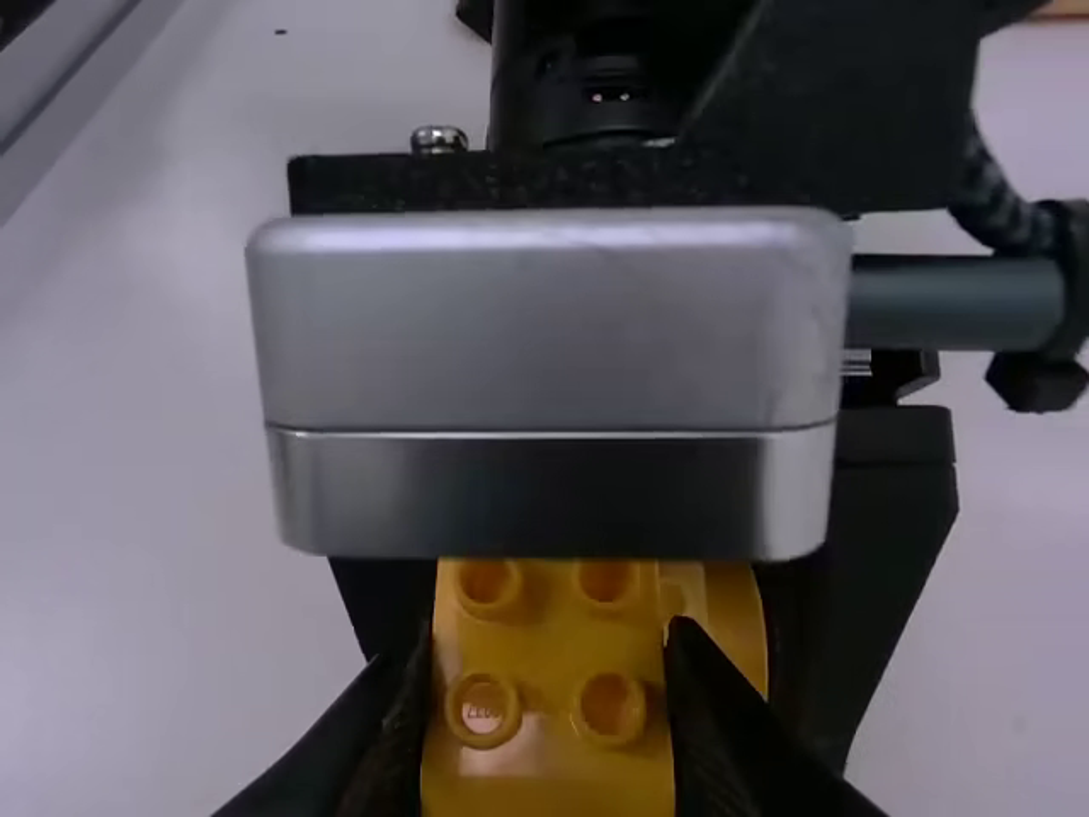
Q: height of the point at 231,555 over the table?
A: It's 0 inches up.
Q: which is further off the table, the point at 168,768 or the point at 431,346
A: It's the point at 431,346.
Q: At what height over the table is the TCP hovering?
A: The tips are 2 inches up.
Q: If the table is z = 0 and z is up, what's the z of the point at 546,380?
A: It's 5 inches up.
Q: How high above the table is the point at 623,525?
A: Its height is 4 inches.
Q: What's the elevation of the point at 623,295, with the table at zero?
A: Its height is 5 inches.
